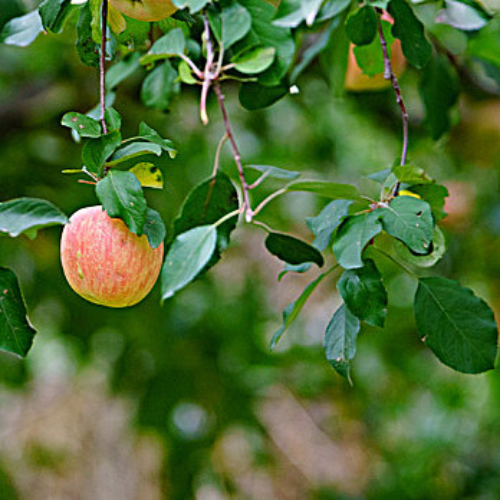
Query: Before the grasp: does the partially hidden apple at (108, 259) fit within a 64 millimeters grip aperture? Answer yes or no.
Result: no
Query: If I'm looking through this camera, how far away is the partially hidden apple at (108, 259)?
Result: About 943 millimeters.
